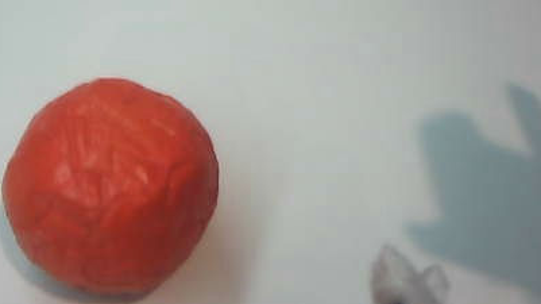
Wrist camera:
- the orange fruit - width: 0.067 m
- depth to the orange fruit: 0.182 m
